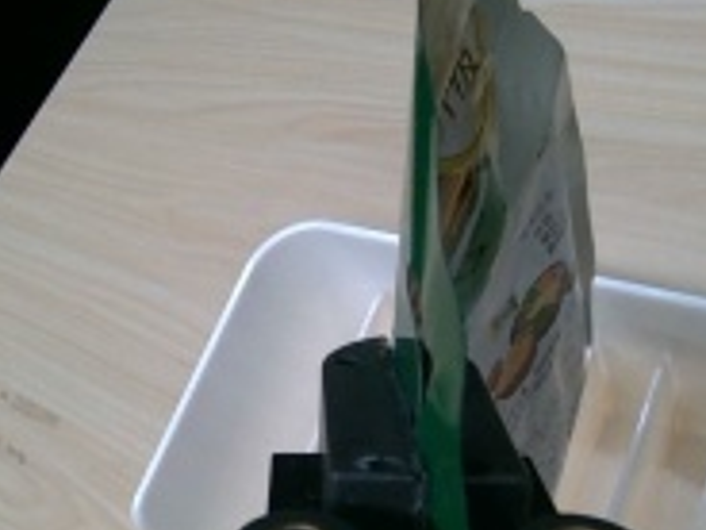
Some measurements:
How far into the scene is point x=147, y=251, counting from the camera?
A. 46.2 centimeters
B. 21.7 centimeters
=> A.
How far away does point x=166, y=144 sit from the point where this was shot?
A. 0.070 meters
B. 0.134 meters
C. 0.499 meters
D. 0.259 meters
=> C.
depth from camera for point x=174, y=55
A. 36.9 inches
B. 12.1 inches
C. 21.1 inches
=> C.
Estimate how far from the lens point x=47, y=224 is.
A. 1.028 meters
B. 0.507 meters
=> B.
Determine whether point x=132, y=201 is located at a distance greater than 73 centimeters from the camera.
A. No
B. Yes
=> A.
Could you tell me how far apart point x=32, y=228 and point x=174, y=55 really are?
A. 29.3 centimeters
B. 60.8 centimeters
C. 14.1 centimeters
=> C.
